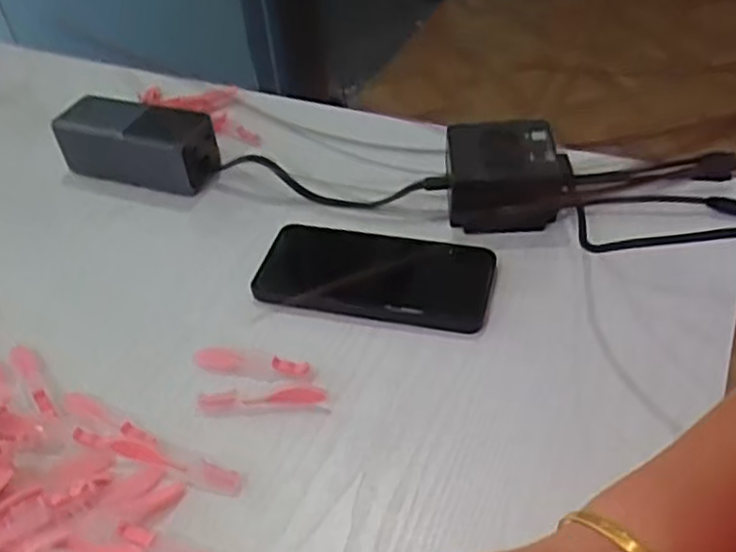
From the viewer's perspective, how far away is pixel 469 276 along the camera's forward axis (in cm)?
49.9

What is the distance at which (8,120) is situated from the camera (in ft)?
2.26

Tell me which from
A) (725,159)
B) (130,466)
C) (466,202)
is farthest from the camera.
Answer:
(725,159)

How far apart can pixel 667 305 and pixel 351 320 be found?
0.674 feet

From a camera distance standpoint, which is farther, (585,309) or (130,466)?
(585,309)

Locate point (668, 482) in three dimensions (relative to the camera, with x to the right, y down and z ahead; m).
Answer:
(0.129, 0.088, 0.310)

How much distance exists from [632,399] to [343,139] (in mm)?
412

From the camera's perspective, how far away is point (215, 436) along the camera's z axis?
420 millimetres

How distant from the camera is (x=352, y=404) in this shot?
427mm

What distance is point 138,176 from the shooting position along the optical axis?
0.59 meters

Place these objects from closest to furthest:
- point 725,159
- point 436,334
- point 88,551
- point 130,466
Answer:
1. point 88,551
2. point 130,466
3. point 436,334
4. point 725,159

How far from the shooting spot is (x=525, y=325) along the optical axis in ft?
1.52

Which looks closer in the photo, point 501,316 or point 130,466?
point 130,466

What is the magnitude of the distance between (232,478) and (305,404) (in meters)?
0.06

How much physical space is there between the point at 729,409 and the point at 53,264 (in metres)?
0.45

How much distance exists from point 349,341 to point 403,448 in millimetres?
90

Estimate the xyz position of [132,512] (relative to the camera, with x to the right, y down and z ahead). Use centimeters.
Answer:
(-12.3, 12.4, 38.0)

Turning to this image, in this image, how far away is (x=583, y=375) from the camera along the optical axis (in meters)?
0.43

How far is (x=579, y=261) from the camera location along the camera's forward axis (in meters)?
0.49

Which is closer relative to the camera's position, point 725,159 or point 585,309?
point 585,309

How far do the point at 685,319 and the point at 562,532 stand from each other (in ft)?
0.70

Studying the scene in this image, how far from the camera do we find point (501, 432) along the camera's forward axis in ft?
1.32

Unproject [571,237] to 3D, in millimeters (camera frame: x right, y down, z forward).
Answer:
(147, -27, 524)
